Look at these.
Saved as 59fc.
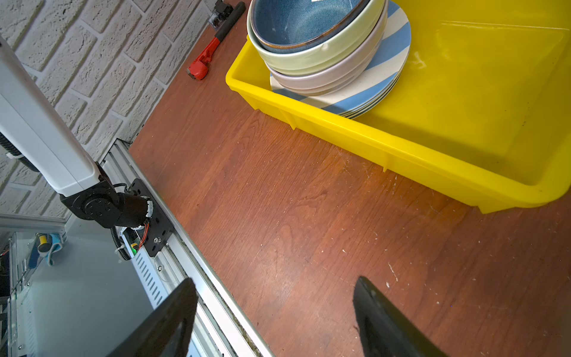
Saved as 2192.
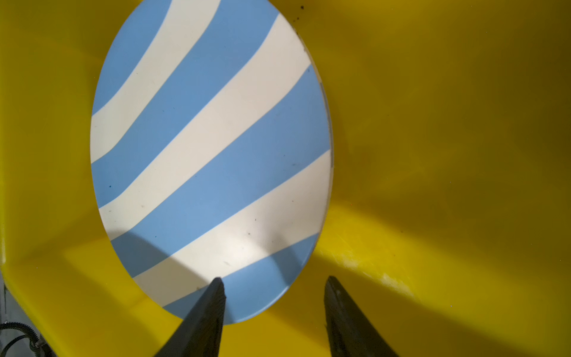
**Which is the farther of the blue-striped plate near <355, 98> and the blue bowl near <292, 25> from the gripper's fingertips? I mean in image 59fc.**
The blue bowl.

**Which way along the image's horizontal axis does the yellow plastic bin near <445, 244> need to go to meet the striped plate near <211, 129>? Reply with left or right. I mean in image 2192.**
Left.

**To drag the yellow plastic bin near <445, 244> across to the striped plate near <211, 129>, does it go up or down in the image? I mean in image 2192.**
Up.

